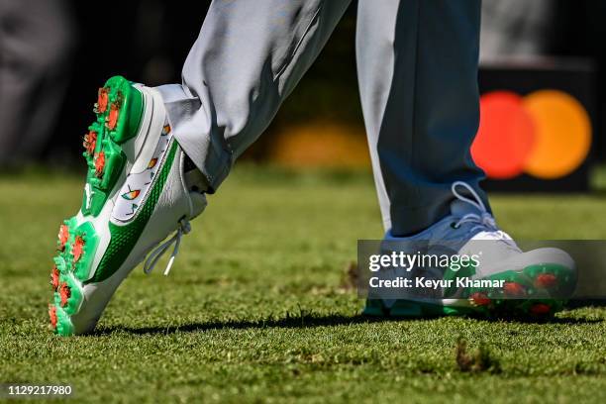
Estimate depth: the green shoe sole near (493, 300). (Unit: metres) Digits only. 2.04
Estimate depth: the point at (110, 275). (Unit: metres) Digits only. 1.97
Estimate depth: the point at (468, 291). (Unit: metres) Digits only. 2.06
Estimate depth: the point at (77, 329). (Unit: metres) Digits only. 1.97
Estimate depth: the point at (419, 20). (Unit: metres) Digits only. 2.18
Can you estimate how far the point at (468, 291) is from the point at (77, 329) in metres? Digits only. 0.50
